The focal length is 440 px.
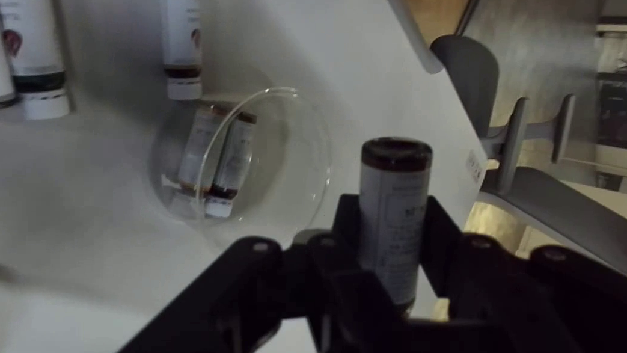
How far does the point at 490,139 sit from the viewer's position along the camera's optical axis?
3.615 ft

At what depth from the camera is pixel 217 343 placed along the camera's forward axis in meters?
0.09

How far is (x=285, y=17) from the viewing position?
1.159 feet

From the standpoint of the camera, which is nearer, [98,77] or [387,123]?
[98,77]

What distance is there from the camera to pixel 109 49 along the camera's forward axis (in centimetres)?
25.5

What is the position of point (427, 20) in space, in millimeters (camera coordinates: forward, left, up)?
(1969, -508, 694)

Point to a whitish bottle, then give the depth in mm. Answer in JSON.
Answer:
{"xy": [395, 214], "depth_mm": 143}

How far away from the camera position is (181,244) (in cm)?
32.8

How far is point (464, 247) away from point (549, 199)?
1.23 meters

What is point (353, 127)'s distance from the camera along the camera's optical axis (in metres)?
0.46

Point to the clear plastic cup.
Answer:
[294,154]

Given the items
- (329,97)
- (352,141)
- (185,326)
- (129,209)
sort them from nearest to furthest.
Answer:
1. (185,326)
2. (129,209)
3. (329,97)
4. (352,141)

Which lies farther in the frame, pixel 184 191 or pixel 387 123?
pixel 387 123

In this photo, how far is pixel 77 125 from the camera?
0.25 meters

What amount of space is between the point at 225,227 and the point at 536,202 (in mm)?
1041

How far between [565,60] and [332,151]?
426.0 cm

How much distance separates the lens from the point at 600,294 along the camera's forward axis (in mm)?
105

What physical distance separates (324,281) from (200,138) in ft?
0.69

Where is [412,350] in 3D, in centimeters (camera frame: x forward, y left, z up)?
(7.8, -1.7, -3.0)
